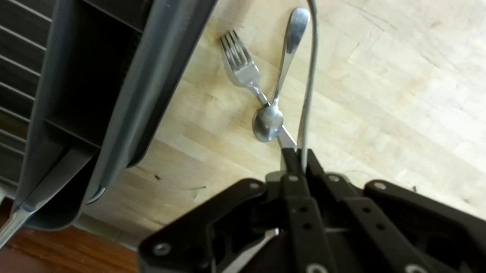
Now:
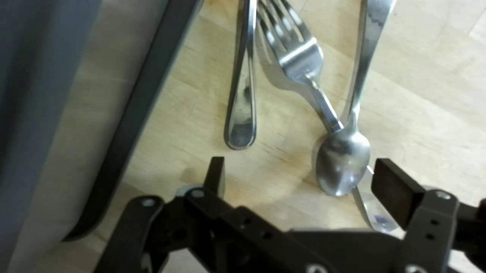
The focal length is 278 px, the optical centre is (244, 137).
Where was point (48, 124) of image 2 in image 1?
[136, 126]
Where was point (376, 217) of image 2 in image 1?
hidden
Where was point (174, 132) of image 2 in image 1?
[178, 107]
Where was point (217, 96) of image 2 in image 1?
[203, 88]
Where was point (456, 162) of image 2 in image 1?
[338, 130]
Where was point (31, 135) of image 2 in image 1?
[131, 130]
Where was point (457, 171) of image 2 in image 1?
[339, 135]
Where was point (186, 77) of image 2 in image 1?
[184, 76]
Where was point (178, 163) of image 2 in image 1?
[180, 125]
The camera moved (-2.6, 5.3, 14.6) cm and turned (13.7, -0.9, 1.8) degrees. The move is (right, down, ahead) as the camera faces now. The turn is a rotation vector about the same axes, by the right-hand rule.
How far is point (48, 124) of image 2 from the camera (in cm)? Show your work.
Match in image 1: (136, 126)
Lens distortion: small
Corrected for the turn = (136, 126) rotated by (-13.7, 0.9, -1.8) degrees = (140, 197)
Shift in x = 140 − 48 = 92 px
Pixels from centre = 140 − 244 = -104 px
Depth = (focal length × move right − pixels from centre × move ahead) / shift = (278 × (-2.6) − (-104) × 14.6) / 92 = (-722.8 − (-1518.4)) / 92 = 795.6 / 92 = 8.6 cm
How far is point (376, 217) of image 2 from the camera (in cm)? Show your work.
Match in image 1: hidden, so can't triangulate
Depth by eye ≈ 21.3 cm
